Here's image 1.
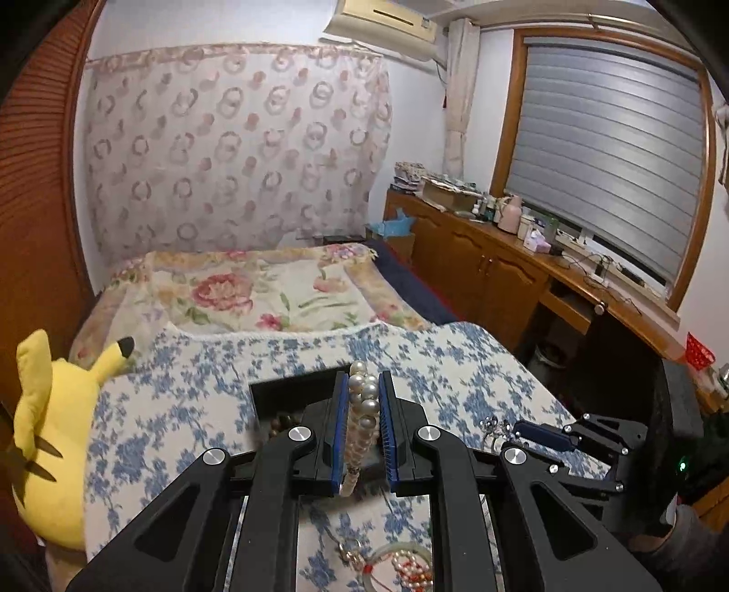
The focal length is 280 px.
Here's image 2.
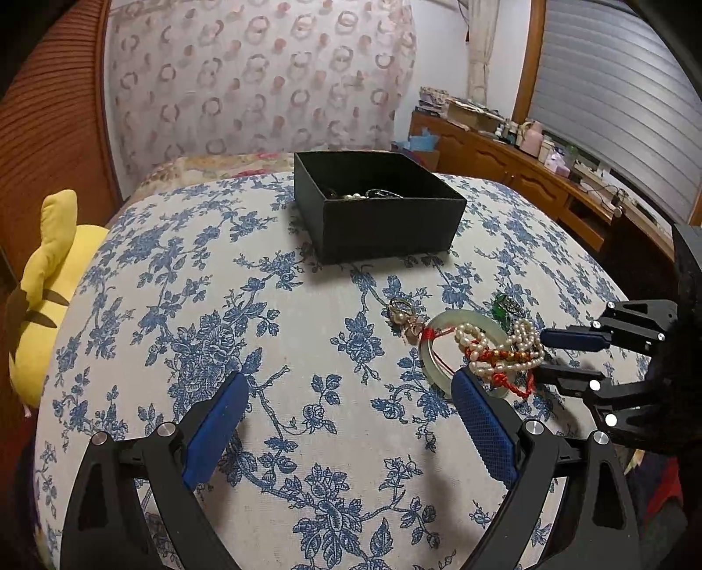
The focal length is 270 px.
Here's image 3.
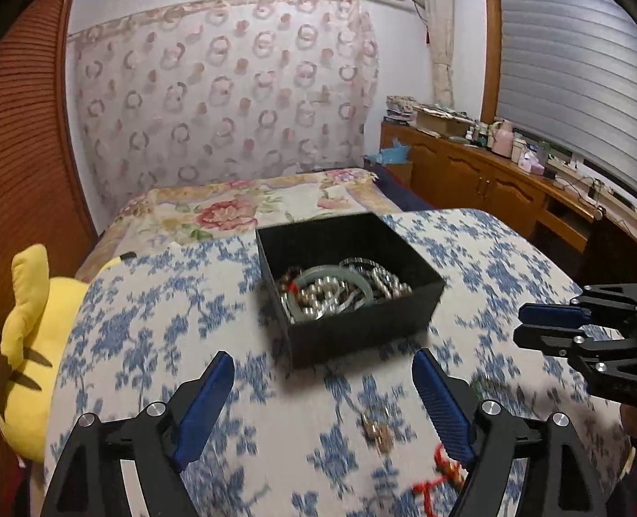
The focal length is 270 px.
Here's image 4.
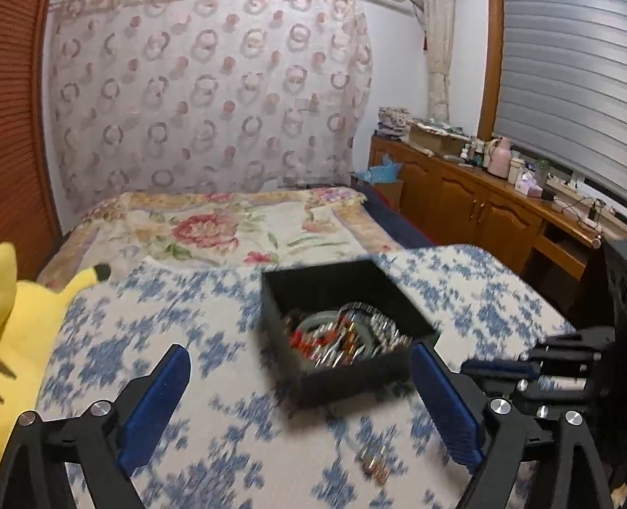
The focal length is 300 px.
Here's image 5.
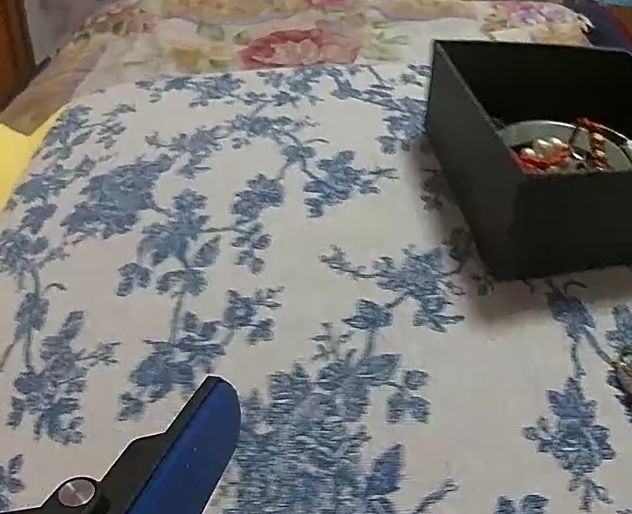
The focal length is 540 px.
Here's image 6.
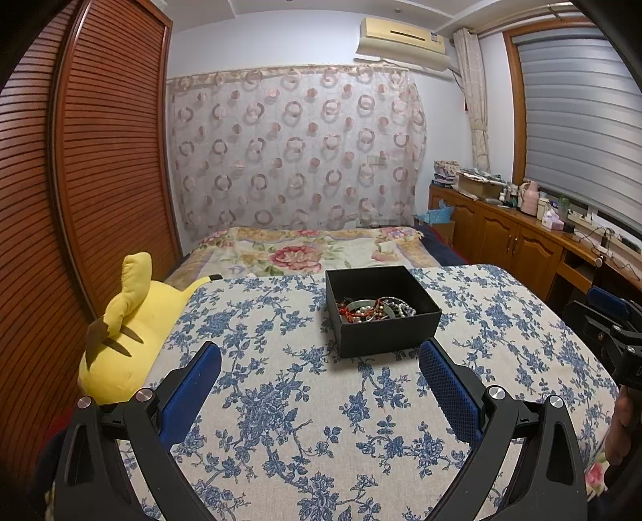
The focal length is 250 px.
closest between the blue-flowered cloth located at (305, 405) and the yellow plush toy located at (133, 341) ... the blue-flowered cloth
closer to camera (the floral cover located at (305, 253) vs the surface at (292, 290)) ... the surface at (292, 290)
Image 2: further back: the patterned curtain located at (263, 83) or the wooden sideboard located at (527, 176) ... the patterned curtain
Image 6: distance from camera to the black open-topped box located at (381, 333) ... 27 cm
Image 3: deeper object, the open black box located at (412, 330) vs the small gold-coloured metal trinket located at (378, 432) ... the open black box
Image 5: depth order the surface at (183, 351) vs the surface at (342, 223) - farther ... the surface at (342, 223)
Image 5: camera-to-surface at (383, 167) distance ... 28 cm
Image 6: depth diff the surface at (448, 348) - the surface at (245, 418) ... 8 cm
